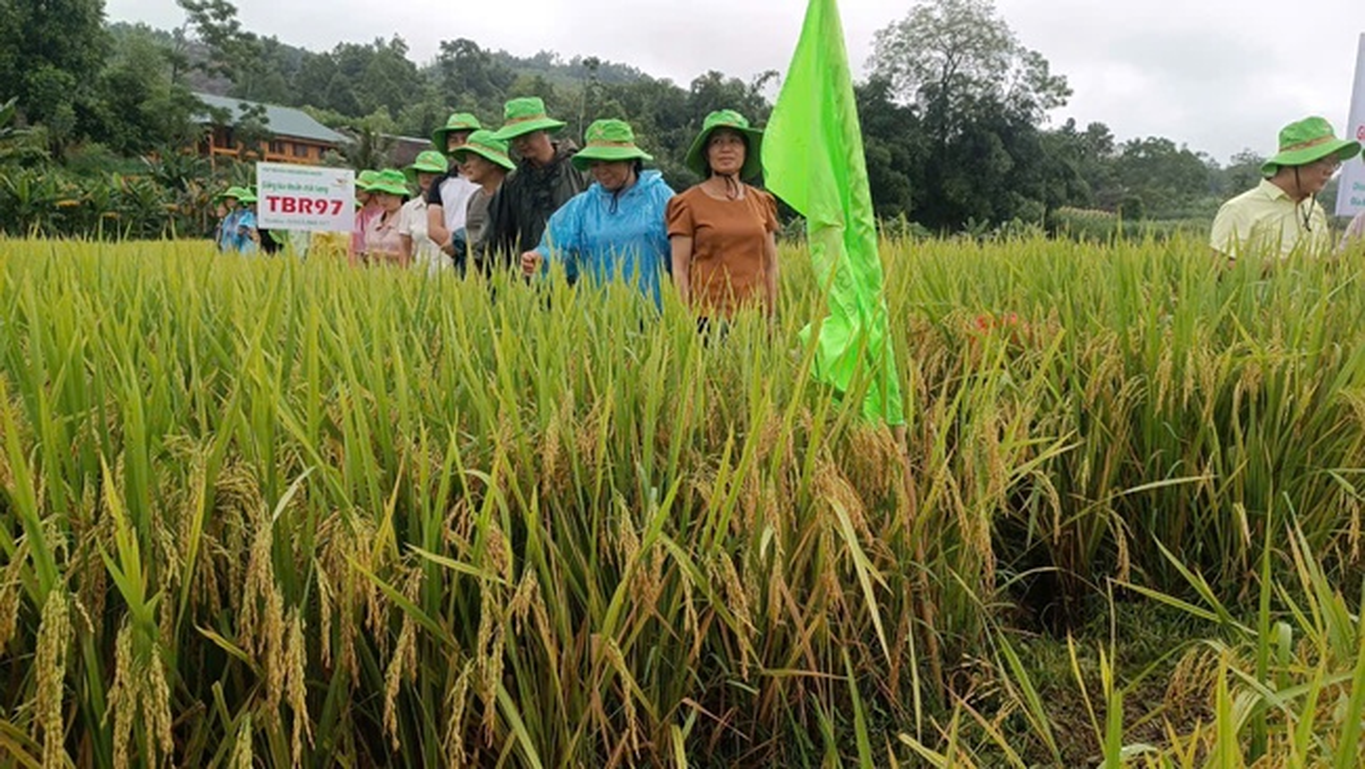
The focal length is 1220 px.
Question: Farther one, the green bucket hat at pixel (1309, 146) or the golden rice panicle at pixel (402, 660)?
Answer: The green bucket hat.

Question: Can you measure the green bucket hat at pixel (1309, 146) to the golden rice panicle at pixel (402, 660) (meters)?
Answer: They're about 3.271 meters apart.

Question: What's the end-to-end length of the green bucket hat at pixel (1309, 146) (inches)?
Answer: That's around 12.2 inches.

